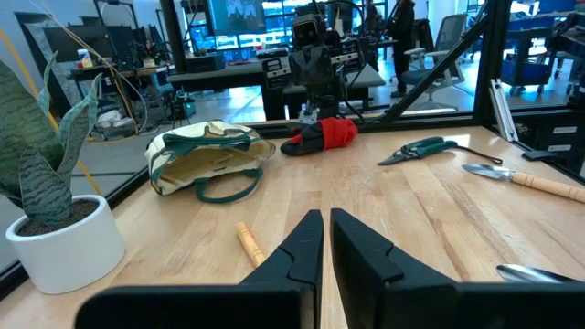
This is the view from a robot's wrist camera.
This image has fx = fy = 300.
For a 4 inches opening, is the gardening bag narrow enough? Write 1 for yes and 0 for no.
0

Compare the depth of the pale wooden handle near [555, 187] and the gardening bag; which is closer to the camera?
the pale wooden handle

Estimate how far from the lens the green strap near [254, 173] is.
21.9 inches

